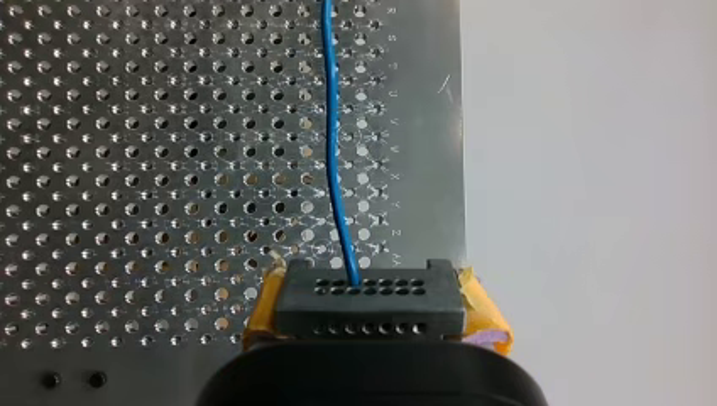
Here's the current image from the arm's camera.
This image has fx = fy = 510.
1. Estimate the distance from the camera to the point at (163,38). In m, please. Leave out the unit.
0.361
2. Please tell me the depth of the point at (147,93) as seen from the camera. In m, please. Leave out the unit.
0.356
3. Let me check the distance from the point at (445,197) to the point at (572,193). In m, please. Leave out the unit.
0.097
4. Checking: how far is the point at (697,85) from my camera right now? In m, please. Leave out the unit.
0.384
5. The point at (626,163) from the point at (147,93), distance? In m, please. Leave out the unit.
0.350
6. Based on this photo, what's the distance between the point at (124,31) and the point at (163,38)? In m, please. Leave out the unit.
0.027
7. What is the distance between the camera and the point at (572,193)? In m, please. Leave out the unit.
0.378
